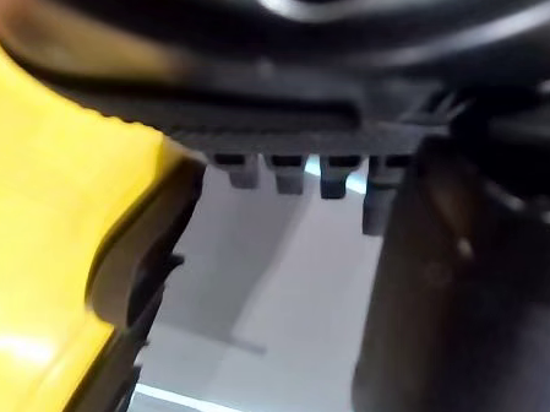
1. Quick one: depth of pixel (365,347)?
That's 73 mm.
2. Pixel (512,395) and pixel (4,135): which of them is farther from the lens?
Pixel (4,135) is further away.
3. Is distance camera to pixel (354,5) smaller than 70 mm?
yep
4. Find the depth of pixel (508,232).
The depth is 50 mm.
